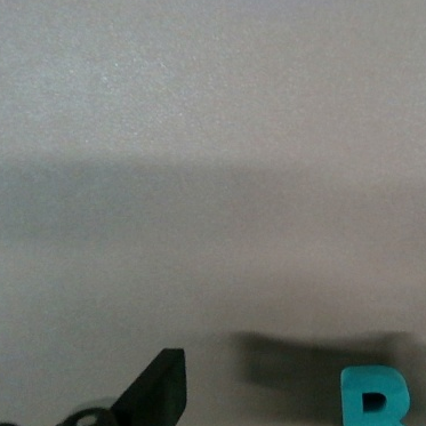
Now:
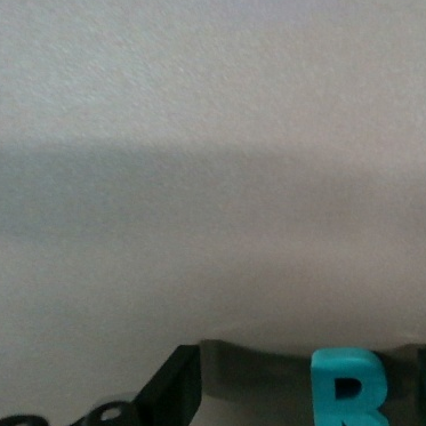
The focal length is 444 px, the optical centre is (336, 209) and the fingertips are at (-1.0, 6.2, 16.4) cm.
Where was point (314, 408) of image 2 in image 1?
[344, 418]
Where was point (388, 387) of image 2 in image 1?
[410, 402]
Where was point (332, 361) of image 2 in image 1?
[360, 377]
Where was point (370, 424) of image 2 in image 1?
out of view
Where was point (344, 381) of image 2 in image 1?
[370, 395]
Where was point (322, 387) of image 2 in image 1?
[351, 401]
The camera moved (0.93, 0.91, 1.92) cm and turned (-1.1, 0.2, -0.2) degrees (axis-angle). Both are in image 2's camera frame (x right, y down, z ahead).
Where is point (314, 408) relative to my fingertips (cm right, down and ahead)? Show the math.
In image 1: (344, 418)
Lens distortion: small
With the camera's turn undone = (344, 418) rotated by (1.1, -0.2, 0.2) degrees = (342, 408)
Disparity in x = 342 - 314 = 28 px
Pixels from centre = 342 - 336 = 6 px
Depth = (focal length * move right - pixels from centre * move ahead) / disparity = (444 * 0.93 - 6 * 1.92) / 28 = (412.92 - 11.52) / 28 = 401.4 / 28 = 14.3 cm
Right of the camera = (x - centre x) * depth / focal length = (314 - 336) * 14.3 / 444 = -0.7 cm
Down from the camera = (y - centre y) * depth / focal length = (408 - 209) * 14.3 / 444 = 6.4 cm
From the fingertips = (right, down, depth) - fingertips = (-0.7, 6.4, 14.3) - (-1.0, 6.2, 16.4) = (0.3, 0.2, -2.1) cm
Would the fingertips close on that exact spot? yes
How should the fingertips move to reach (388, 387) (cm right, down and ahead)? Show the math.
In image 1: (410, 402)
Lens distortion: small
With the camera's turn undone = (410, 402) rotated by (1.1, -0.2, 0.2) degrees = (407, 392)
Disparity in x = 407 - 388 = 19 px
Pixels from centre = 407 - 336 = 71 px
Depth = (focal length * move right - pixels from centre * move ahead) / disparity = (444 * 0.93 - 71 * 1.92) / 19 = (412.92 - 136.32) / 19 = 276.6 / 19 = 14.6 cm
Right of the camera = (x - centre x) * depth / focal length = (388 - 336) * 14.6 / 444 = 1.7 cm
Down from the camera = (y - centre y) * depth / focal length = (387 - 209) * 14.6 / 444 = 5.9 cm
From the fingertips = (right, down, depth) - fingertips = (1.7, 5.9, 14.6) - (-1.0, 6.2, 16.4) = (2.7, -0.3, -1.8) cm
Would the fingertips close on that exact spot? maybe
